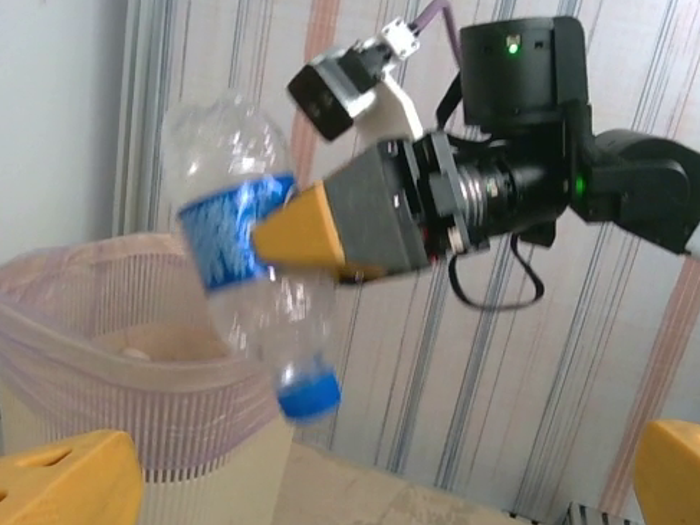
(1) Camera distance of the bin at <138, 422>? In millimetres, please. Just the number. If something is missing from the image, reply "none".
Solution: 394
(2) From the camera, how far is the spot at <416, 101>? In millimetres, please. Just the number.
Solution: 709
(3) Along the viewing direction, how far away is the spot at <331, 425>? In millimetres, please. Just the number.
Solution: 863
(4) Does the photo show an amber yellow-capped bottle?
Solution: No.
